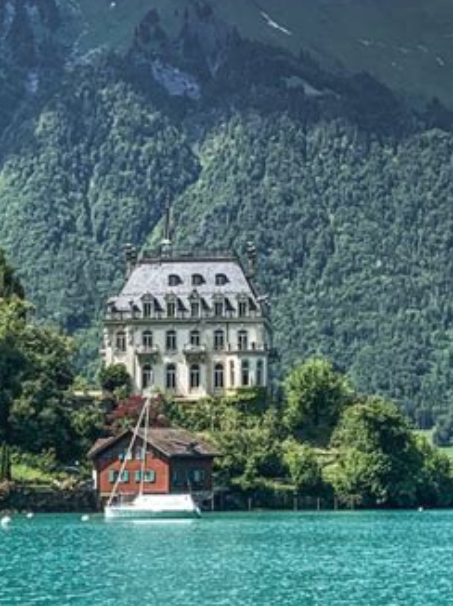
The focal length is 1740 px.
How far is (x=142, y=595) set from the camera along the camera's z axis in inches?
3130

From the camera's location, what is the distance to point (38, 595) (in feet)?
260

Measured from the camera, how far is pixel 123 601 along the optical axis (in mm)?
77088

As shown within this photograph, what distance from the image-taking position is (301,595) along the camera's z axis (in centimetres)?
7934
